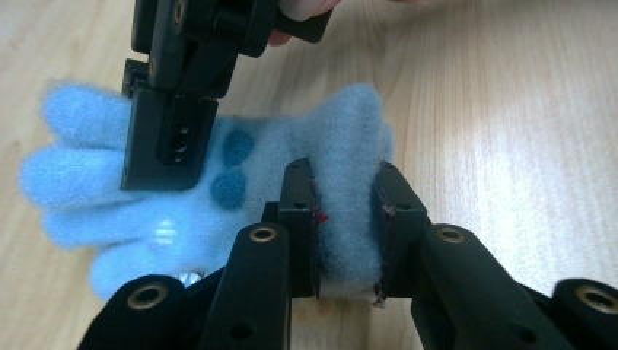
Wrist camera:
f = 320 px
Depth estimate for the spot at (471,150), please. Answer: 5.3 inches.
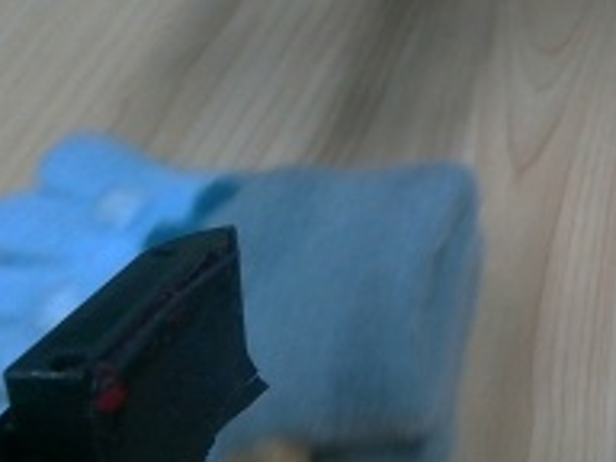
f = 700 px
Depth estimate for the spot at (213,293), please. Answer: 3.6 inches.
